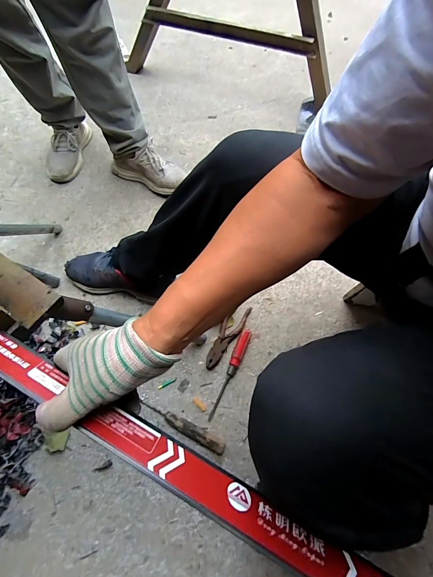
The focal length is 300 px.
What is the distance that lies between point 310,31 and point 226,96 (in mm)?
363

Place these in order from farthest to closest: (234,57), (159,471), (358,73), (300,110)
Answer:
(234,57) > (300,110) > (159,471) > (358,73)

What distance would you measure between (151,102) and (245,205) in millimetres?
1080

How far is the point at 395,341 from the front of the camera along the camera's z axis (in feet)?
1.000

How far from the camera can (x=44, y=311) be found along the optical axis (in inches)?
14.76

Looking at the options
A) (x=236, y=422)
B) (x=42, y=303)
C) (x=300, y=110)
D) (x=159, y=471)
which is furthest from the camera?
(x=300, y=110)

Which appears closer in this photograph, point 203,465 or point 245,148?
point 203,465

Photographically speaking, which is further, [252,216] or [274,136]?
[274,136]

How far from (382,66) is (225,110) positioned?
3.496ft

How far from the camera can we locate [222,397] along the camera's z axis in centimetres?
66.1

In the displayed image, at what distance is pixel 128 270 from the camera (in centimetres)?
60.2

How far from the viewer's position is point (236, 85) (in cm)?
119.8

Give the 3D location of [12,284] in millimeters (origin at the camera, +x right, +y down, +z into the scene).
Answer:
(-277, -7, 388)

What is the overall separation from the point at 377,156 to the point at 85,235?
0.767 meters

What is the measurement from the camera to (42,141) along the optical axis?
0.957 metres

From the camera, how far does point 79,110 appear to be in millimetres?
858

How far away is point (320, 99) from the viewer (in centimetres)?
112.4

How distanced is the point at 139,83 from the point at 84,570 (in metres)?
1.458

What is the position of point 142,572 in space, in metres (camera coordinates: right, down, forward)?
(-0.125, 0.459, 0.536)

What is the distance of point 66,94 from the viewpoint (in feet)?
2.648

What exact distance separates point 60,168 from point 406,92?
37.87 inches

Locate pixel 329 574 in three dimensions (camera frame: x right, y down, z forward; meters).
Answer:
(0.087, 0.222, 0.269)

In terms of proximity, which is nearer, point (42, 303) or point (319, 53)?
point (42, 303)
